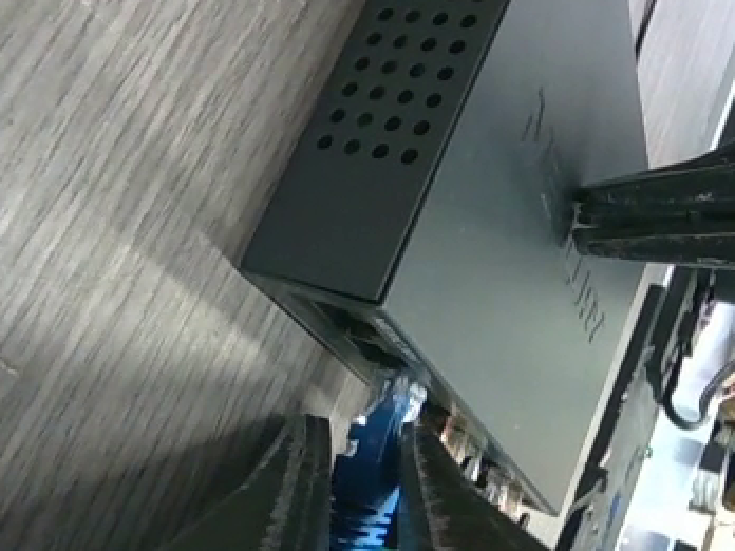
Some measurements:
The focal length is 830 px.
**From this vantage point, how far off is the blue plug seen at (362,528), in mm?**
141

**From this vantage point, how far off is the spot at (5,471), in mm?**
96

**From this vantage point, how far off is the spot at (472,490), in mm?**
104

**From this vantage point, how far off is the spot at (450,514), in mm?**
95

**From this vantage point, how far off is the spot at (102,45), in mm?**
97

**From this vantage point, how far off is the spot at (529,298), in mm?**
173

